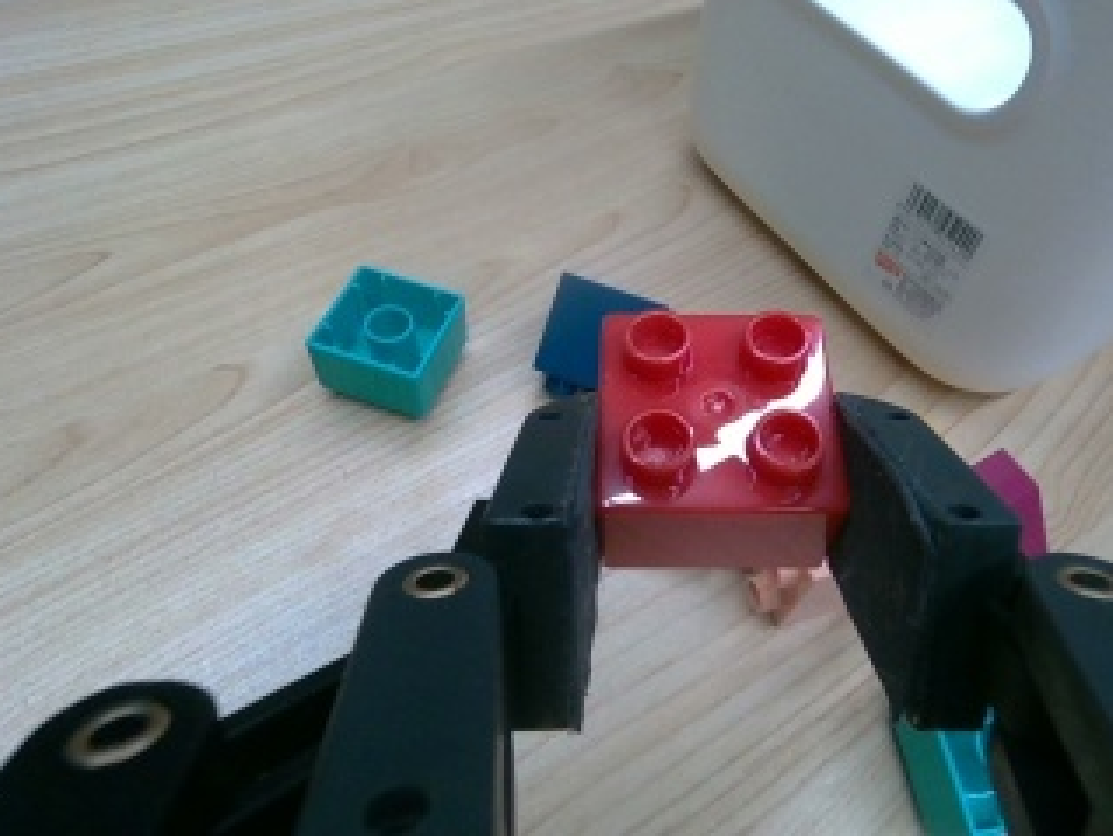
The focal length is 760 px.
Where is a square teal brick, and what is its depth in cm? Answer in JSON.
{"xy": [386, 344], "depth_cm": 20.3}
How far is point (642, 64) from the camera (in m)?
0.333
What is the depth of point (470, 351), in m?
0.232
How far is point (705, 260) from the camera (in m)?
0.268
